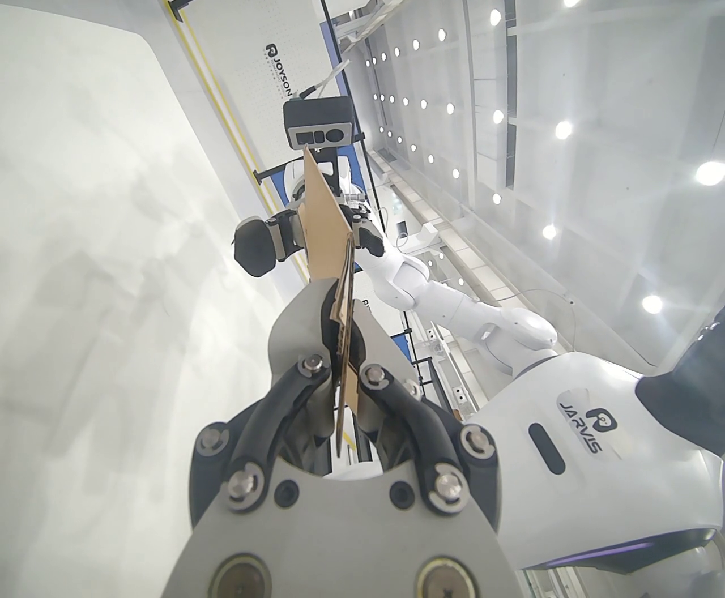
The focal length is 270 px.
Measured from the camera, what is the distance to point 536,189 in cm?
412.5

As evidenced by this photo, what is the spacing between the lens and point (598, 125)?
2.927 meters

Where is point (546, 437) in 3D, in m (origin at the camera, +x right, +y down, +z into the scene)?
(0.278, 0.185, 0.360)

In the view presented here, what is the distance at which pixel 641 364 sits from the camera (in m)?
3.333

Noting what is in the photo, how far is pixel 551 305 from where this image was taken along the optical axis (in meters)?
4.515

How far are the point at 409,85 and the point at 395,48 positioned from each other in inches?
30.70

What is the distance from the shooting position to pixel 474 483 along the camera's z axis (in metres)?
0.062

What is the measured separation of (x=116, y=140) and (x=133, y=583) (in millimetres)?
420

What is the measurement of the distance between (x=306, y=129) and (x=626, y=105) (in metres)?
4.301

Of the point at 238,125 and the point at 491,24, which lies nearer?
the point at 238,125

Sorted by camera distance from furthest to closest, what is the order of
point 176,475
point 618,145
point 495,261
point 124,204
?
point 495,261 > point 618,145 > point 124,204 > point 176,475

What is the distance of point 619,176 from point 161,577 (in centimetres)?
463.6

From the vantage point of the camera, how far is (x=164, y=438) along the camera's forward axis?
248mm

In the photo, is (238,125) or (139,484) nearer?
(139,484)

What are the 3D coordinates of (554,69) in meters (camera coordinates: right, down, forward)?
(2.643, -2.988, 3.149)

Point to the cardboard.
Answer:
(326, 227)

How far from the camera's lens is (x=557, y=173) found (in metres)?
3.681

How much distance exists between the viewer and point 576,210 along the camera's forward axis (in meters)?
3.606
